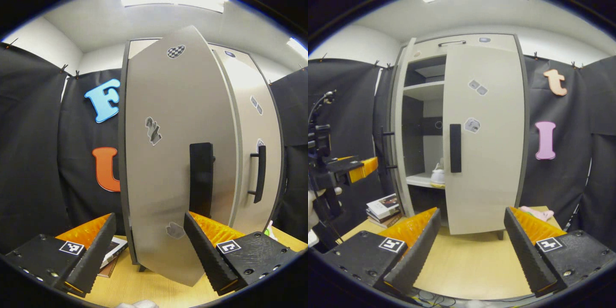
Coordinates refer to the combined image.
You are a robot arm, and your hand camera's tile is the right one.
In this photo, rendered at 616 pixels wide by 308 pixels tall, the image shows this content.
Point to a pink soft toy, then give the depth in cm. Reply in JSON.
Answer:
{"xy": [536, 212], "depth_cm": 64.4}

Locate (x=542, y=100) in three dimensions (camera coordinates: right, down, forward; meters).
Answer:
(0.598, -0.464, 0.831)

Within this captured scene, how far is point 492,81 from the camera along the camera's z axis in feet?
1.18

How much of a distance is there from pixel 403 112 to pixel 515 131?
0.49 m

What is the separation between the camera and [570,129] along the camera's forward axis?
2.596ft

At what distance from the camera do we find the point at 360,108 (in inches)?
33.26

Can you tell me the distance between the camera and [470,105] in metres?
0.37

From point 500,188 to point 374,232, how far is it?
2.337 ft

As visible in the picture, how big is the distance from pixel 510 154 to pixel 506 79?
281mm

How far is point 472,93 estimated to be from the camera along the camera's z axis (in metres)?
0.36

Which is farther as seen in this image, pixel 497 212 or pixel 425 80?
pixel 425 80

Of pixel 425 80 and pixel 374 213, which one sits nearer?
pixel 374 213

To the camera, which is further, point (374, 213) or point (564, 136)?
point (564, 136)

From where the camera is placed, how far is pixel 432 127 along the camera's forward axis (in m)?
0.78

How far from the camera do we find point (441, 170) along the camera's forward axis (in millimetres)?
495

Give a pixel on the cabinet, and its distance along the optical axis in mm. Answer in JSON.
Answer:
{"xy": [460, 132], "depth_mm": 370}

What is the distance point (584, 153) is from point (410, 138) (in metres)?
1.25

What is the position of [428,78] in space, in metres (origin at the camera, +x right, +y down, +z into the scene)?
(-0.210, -0.522, 0.694)

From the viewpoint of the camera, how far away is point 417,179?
23.92 inches
